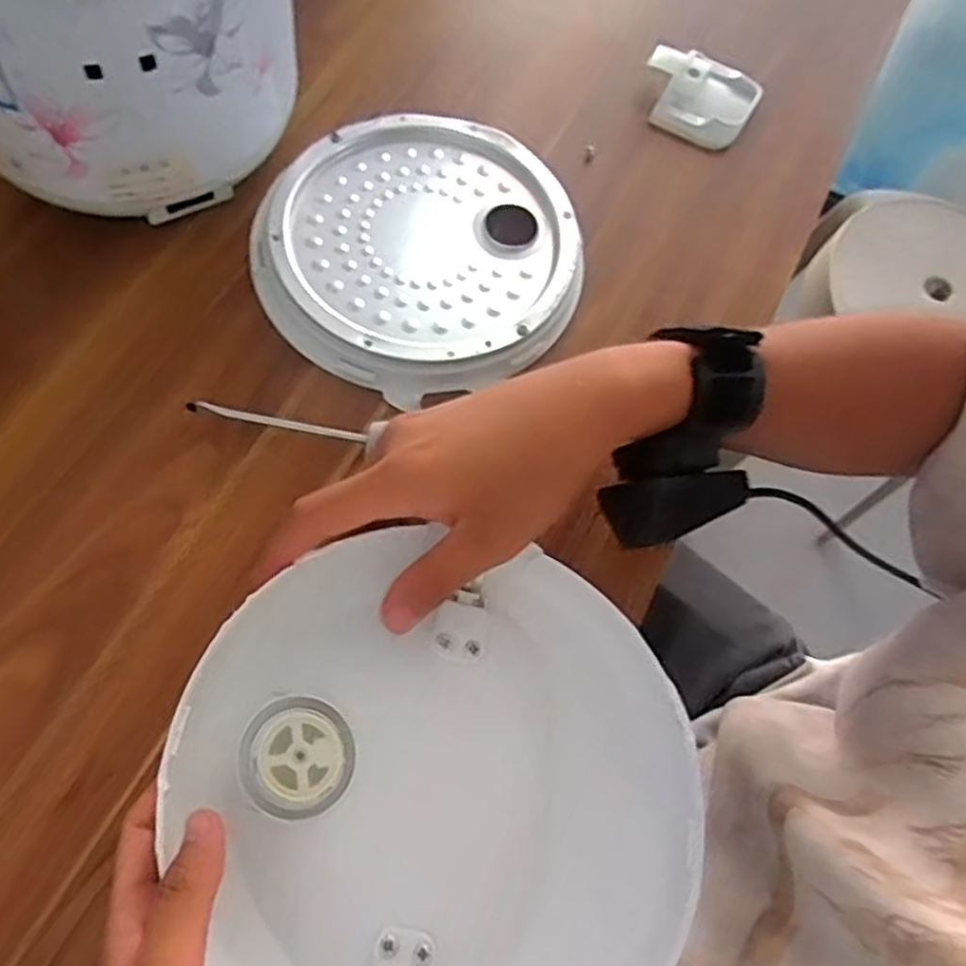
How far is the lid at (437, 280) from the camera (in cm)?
44.1
